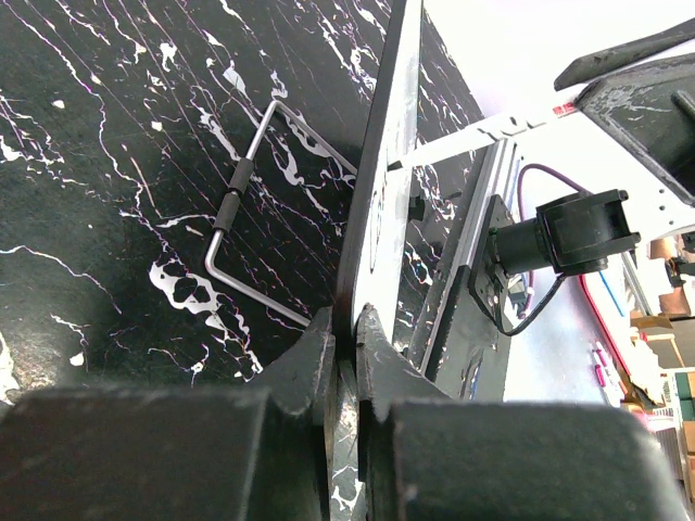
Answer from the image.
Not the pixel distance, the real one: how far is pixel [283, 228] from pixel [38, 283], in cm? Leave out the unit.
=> 15.1
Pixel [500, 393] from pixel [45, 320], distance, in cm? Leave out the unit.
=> 43.1
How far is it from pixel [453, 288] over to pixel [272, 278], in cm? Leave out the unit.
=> 24.2
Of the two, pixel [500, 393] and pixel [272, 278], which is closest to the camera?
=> pixel [272, 278]
